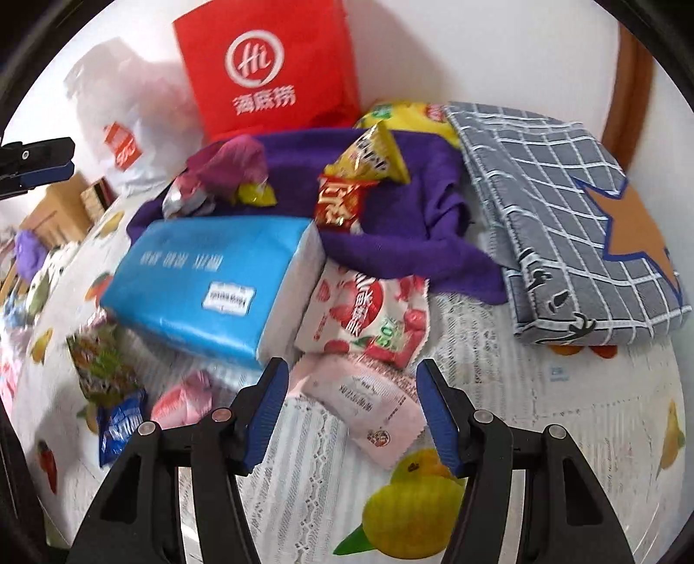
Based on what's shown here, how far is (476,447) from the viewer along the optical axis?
6.4 cm

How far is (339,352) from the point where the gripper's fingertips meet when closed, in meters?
0.02

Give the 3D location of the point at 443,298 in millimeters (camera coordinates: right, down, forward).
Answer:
(62, 2, 175)

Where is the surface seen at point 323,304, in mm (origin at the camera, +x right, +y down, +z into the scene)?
(-17, 5, 162)

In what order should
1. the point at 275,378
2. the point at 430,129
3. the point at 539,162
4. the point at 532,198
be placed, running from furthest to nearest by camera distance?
the point at 430,129, the point at 539,162, the point at 532,198, the point at 275,378

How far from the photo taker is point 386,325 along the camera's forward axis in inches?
5.62

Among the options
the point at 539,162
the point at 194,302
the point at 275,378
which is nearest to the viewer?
the point at 275,378

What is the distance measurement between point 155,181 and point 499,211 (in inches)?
20.00

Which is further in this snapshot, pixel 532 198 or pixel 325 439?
pixel 532 198

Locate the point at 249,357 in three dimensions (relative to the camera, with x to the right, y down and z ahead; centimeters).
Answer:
(-4.4, 2.6, 10.5)

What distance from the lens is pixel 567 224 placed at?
17.6 centimetres

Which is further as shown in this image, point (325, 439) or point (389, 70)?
point (389, 70)

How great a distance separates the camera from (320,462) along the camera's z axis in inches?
4.79

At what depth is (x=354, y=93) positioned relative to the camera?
0.979ft

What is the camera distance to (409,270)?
0.553 ft

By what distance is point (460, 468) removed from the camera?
0.197ft

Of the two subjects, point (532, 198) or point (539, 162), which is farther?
point (539, 162)

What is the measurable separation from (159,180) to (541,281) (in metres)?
0.54

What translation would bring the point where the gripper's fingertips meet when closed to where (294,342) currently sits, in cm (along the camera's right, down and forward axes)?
(-3.2, -1.1, 1.2)

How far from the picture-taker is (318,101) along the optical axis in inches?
10.47

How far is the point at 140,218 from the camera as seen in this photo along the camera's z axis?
0.23 metres

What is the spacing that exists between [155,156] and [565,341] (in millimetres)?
546

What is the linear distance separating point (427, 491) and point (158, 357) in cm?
20.5

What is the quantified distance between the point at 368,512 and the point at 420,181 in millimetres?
271

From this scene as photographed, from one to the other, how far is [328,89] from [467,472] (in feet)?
1.18

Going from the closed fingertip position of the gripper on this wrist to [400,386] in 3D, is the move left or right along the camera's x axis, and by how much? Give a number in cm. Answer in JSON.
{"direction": "right", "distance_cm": 2.4}

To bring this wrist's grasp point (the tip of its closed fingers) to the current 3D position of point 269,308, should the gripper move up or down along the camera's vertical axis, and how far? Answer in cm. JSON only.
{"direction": "up", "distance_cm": 3.1}
